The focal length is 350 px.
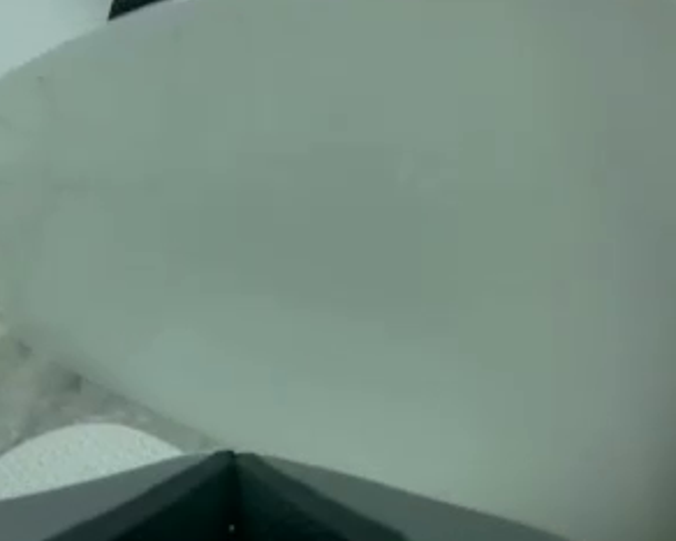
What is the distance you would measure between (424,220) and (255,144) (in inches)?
7.12

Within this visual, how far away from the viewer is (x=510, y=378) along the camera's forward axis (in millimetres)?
348

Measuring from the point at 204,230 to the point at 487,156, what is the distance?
305 mm

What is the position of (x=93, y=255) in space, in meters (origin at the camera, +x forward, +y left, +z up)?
(0.460, 0.381, 0.027)

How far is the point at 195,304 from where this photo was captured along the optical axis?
44.0 centimetres

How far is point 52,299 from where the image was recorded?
1.742ft

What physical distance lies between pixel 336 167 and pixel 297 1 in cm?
16.1

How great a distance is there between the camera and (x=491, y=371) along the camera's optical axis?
0.352 m

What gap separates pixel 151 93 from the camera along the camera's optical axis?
0.338 meters

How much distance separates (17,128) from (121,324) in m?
0.391

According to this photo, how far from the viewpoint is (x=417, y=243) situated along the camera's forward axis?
334mm

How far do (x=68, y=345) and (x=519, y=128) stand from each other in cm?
81.6

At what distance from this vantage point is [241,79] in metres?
0.316

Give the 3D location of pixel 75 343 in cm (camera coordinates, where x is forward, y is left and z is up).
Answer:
(56.3, 52.3, -15.0)

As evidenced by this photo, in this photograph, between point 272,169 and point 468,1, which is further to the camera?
point 272,169

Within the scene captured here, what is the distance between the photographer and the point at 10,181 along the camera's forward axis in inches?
17.54

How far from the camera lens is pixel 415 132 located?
11.84 inches

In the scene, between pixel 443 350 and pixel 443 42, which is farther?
pixel 443 350

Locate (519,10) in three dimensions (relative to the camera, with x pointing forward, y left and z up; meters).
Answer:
(0.244, -0.157, 0.205)

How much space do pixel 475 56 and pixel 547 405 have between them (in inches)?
13.17
